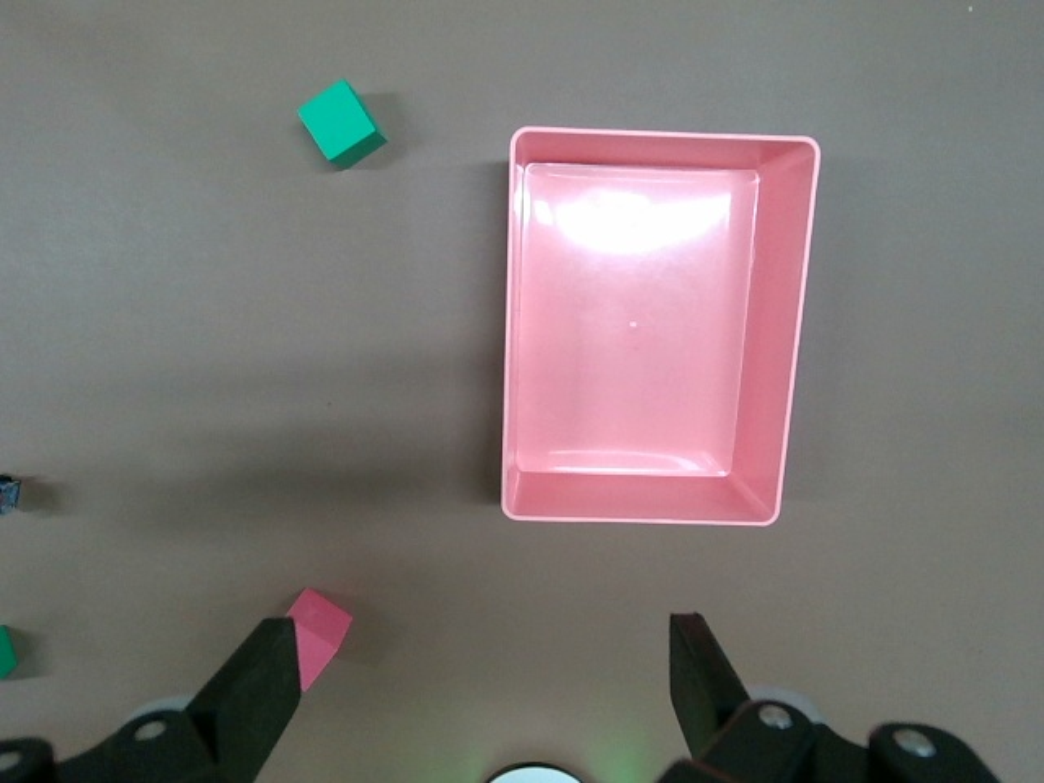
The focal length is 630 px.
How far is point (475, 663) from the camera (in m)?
0.684
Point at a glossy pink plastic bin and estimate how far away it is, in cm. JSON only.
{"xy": [658, 245], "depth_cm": 59.0}
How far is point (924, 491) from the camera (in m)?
0.641
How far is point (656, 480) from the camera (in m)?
0.624
